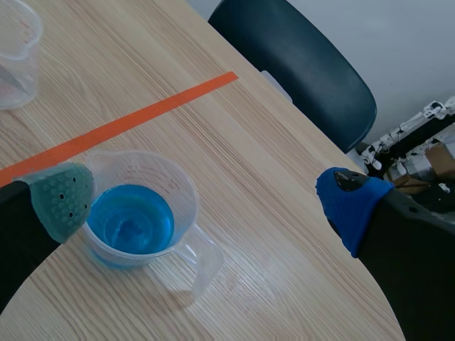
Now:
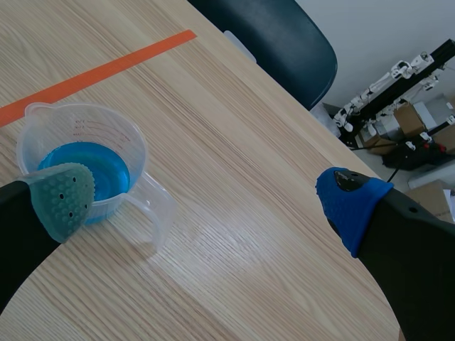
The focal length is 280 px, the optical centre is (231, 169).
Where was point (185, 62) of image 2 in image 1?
[227, 103]
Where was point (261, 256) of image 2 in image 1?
[299, 312]
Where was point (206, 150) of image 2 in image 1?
[245, 193]
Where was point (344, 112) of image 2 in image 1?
[372, 149]
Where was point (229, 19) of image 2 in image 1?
[268, 61]
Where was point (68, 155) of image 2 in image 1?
[116, 197]
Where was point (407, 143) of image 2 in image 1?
[440, 184]
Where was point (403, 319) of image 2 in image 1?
on the gripper
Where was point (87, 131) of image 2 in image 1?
[137, 175]
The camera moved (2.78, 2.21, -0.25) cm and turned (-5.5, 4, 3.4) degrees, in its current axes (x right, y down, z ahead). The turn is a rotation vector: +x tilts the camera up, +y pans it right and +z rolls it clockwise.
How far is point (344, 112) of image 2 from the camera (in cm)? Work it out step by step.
Match in image 1: (372, 149)
Lens distortion: small
With the camera's turn undone = (372, 149) rotated by (5.5, -4, -3.4) degrees = (348, 115)
Disparity in x = 348 - 344 = 4 px, too small to triangulate
Depth by eye ≈ 165.7 cm
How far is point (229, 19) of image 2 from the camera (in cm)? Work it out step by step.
Match in image 1: (268, 61)
Lens distortion: small
With the camera's turn undone = (268, 61) rotated by (5.5, -4, -3.4) degrees = (242, 28)
Disparity in x = 242 - 229 = 13 px
Pixels from centre = 242 - 231 = 11 px
Depth = (focal length * move right - pixels from centre * move ahead) / disparity = (280 * 2.78 - 11 * (-0.25)) / 13 = (778.4 - (-2.75)) / 13 = 781.15 / 13 = 60.1 cm
